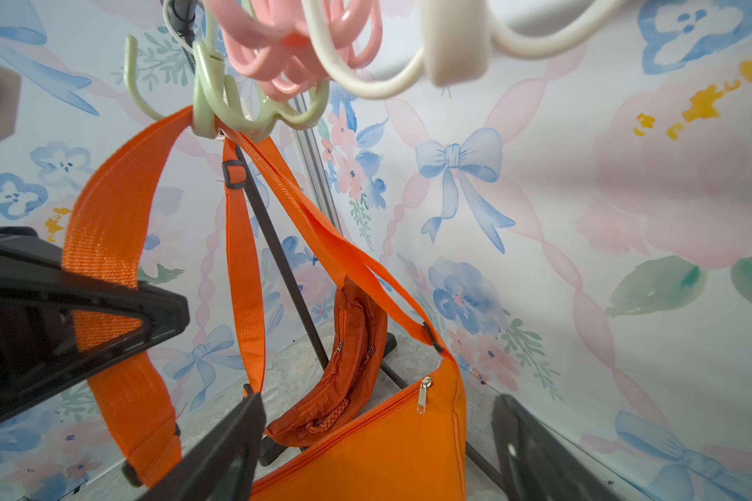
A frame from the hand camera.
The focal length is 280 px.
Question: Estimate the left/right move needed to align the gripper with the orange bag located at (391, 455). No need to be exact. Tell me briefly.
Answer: 7 mm to the right, approximately.

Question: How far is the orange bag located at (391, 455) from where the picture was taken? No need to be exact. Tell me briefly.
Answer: Close to 276 mm.

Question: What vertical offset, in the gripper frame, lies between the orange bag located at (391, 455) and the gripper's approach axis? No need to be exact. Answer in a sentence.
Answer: I'd say 204 mm down.

